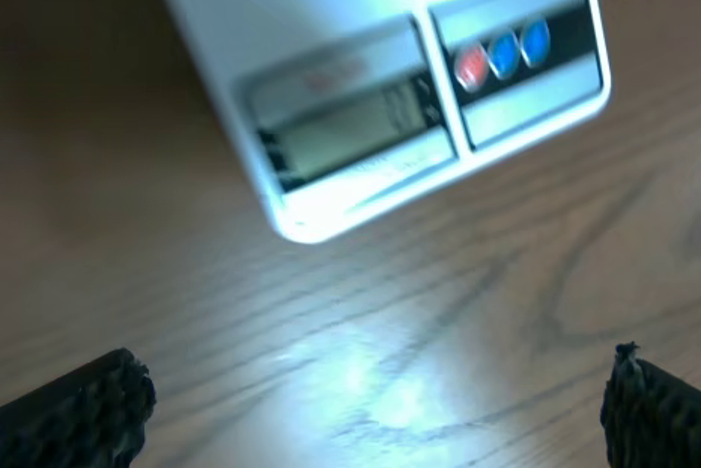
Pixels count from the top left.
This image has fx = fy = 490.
forward reach from fingertips to the scale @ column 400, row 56: 11.1 centimetres.
lateral correction for the blue button @ column 537, row 30: Right.
lateral and vertical TCP move to the scale: Right: 0.7 centimetres / up: 4.5 centimetres.
the blue button @ column 537, row 30 forward distance from tips along the gripper's pointing direction: 13.1 centimetres.
